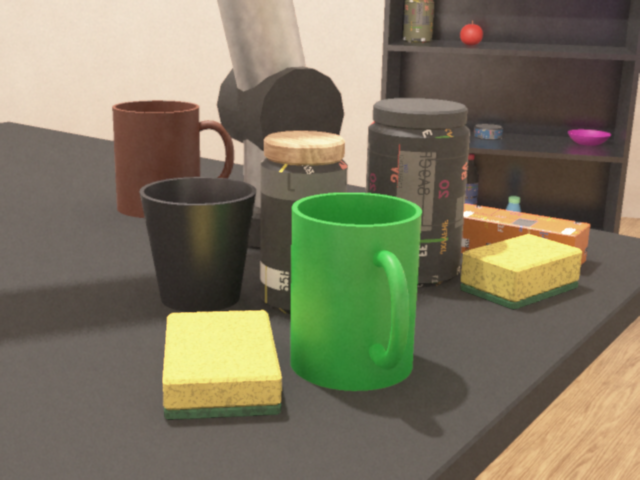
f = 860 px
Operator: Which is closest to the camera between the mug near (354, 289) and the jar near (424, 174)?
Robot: mug
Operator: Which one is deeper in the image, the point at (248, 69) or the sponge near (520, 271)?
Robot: point at (248, 69)
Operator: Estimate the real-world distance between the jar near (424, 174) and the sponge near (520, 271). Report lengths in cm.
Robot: 10.6
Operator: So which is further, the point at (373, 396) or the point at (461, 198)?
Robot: point at (461, 198)
